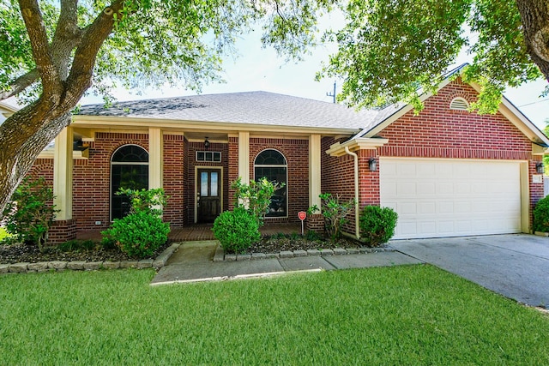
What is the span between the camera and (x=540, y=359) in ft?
6.81

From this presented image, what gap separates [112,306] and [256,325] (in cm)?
190

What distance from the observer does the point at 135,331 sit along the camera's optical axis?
245 cm

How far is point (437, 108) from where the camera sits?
259 inches

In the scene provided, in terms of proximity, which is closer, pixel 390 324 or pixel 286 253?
pixel 390 324

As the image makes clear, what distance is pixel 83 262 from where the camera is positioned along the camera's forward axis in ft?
14.5

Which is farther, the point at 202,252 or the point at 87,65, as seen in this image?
the point at 202,252

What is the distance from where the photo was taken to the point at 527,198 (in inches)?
275

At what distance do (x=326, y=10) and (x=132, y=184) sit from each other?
754 cm

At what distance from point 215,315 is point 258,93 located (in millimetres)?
9764

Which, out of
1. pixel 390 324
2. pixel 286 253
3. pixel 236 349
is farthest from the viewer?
pixel 286 253

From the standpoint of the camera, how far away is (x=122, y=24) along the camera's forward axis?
11.4 ft

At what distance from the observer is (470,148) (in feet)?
21.8

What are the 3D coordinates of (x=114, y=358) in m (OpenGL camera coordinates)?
(-1.42, -1.56, -2.07)

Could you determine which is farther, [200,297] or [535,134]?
[535,134]

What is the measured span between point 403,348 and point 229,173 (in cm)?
594

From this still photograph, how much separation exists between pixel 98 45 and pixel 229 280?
13.9 ft

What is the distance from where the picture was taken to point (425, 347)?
222 cm

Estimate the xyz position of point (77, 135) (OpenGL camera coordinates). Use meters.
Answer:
(-6.03, 1.44, -7.11)

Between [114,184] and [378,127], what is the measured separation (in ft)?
26.9

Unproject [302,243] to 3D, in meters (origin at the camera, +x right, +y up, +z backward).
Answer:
(0.71, -1.52, -5.89)

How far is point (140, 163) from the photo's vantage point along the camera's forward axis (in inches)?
302

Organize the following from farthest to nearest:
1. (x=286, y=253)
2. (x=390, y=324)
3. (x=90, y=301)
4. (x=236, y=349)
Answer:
(x=286, y=253), (x=90, y=301), (x=390, y=324), (x=236, y=349)
